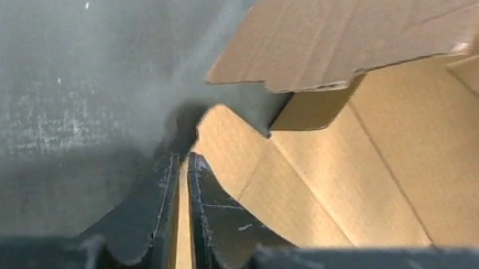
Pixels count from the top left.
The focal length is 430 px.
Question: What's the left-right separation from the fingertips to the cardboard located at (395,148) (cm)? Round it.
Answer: 12 right

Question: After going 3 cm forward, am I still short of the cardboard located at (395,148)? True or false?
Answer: true

